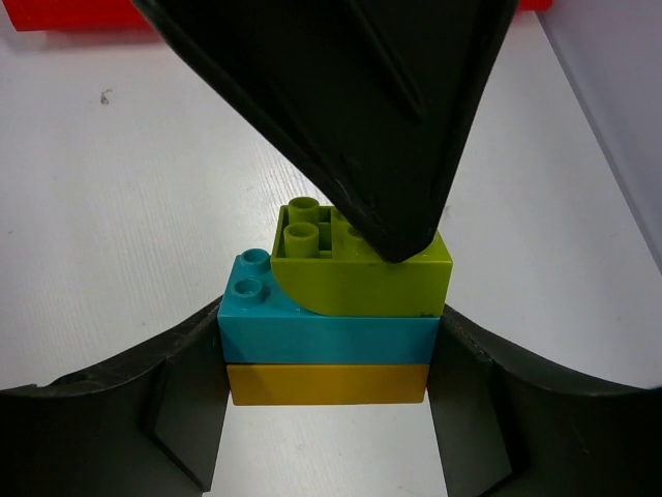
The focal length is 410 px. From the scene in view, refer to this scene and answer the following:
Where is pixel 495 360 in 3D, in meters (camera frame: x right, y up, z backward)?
(0.035, -0.024, -0.084)

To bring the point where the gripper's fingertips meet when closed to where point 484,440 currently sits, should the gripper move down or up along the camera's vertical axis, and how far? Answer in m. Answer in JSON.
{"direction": "down", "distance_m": 0.018}

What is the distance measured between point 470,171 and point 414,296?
0.389 meters

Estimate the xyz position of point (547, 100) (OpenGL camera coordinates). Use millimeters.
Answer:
(283, 187, -518)

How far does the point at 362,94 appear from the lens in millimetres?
71

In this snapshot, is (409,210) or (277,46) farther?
(409,210)

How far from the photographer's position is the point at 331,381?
5.03 inches

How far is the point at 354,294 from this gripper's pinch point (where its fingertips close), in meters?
0.041

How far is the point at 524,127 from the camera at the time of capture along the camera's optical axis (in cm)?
49.7

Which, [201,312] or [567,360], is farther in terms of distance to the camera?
[567,360]

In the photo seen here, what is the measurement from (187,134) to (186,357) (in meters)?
0.337

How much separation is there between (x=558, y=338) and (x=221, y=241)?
36.4 centimetres

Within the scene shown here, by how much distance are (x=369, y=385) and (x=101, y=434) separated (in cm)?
8.3

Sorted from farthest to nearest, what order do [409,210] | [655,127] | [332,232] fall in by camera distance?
[655,127] > [332,232] > [409,210]

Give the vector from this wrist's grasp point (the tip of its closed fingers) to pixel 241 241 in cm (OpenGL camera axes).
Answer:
(-7.9, 2.5, -22.8)

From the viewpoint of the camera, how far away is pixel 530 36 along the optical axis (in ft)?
1.771

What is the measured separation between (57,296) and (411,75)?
14.01 inches

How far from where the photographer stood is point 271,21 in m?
0.062

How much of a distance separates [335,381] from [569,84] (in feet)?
1.899

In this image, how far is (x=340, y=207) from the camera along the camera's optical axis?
3.42 inches

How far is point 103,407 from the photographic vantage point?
0.064m

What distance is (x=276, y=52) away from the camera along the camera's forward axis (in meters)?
0.065

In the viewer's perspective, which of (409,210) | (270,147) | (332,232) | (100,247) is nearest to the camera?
(409,210)

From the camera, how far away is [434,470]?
14.47 inches

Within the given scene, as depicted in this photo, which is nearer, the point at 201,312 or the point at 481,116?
the point at 201,312

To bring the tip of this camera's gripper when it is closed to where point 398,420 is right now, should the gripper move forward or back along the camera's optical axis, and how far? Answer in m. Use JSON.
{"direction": "forward", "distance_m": 0.222}

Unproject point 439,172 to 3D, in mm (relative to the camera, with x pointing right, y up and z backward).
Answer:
(23, 15, -83)
